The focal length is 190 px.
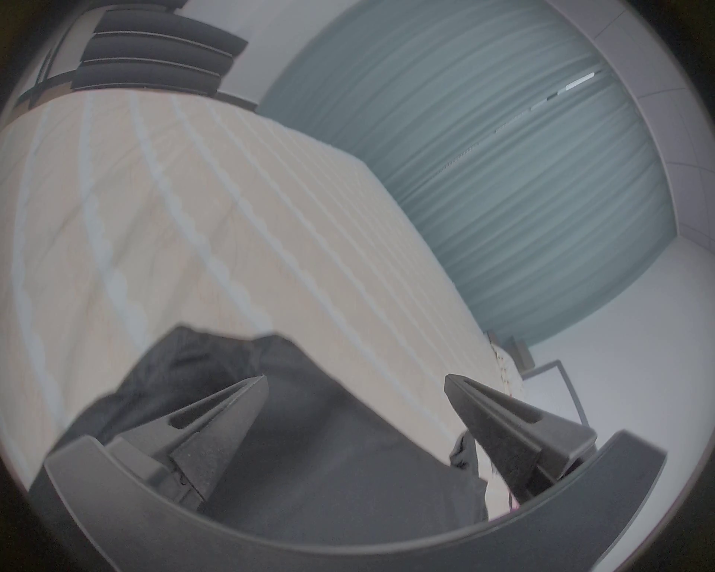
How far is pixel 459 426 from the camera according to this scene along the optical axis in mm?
296

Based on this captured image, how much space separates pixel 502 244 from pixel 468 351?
1.000 meters

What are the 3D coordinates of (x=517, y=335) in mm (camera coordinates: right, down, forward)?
(1418, 441, 1376)

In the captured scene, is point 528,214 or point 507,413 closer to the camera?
point 507,413

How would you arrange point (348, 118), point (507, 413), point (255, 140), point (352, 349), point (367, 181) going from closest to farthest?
point (507, 413), point (352, 349), point (255, 140), point (367, 181), point (348, 118)

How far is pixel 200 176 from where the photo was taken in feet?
0.521

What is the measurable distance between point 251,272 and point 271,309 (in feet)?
0.128

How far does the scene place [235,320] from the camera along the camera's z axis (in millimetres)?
131

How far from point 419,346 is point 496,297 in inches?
54.33

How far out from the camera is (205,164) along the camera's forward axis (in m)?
0.170

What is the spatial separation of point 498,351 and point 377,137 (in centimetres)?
172.8

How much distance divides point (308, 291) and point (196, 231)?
0.124m

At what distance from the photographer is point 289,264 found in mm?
203

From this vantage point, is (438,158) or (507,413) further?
(438,158)

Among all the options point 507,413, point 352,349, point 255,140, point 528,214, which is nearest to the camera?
point 507,413

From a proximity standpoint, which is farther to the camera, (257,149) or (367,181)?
(367,181)

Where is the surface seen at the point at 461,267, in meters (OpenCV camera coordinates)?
(0.779, -0.140, 1.323)

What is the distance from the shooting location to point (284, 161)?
0.317m

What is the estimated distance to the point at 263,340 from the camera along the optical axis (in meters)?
0.139

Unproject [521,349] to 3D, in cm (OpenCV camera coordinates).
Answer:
(143.1, 55.0, 131.8)

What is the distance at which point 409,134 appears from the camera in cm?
107.6

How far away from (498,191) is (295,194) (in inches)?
53.56

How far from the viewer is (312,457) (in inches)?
4.40
